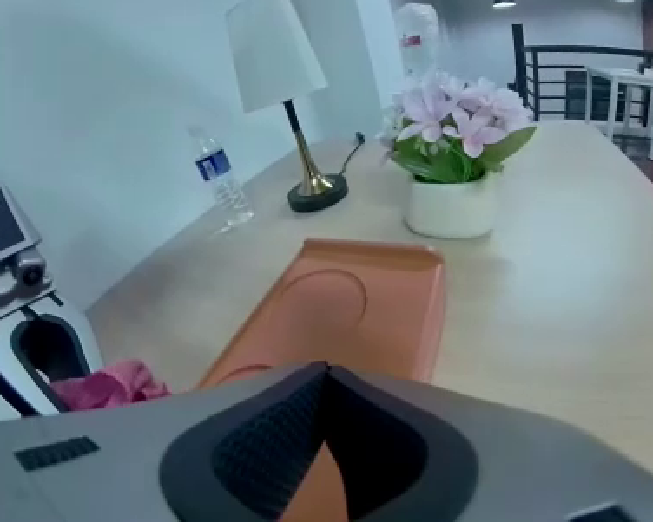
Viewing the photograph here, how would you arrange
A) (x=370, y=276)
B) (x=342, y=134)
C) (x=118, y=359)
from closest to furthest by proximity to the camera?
(x=370, y=276) < (x=118, y=359) < (x=342, y=134)

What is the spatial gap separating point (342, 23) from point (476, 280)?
1.210 metres

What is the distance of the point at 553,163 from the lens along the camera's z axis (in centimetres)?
40.0

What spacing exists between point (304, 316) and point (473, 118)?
268 mm

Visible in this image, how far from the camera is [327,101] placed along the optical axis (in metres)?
1.132

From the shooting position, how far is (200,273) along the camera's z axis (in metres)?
0.457

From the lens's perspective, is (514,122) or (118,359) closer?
(514,122)

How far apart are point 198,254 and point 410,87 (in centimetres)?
48.2

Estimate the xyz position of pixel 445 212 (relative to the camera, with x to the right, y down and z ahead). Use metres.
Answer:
(0.151, -0.061, 0.313)

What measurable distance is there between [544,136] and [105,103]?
42.16 inches

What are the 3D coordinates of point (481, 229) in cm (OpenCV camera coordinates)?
(20.3, -3.8, 31.2)

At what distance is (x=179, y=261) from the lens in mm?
519

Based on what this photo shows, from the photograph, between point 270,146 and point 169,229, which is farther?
point 270,146

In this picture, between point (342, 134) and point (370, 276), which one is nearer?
point (370, 276)

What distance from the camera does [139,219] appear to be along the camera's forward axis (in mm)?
568

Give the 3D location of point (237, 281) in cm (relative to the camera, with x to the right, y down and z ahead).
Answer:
(-14.0, 3.4, 40.4)

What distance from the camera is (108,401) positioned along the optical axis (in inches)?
5.16

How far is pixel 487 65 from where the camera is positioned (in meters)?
3.671

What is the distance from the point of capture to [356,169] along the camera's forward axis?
62.4 cm

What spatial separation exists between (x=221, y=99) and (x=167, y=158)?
0.264 metres

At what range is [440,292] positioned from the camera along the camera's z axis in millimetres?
200

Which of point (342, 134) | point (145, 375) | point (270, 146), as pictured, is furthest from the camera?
point (342, 134)

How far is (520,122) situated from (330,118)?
1111mm
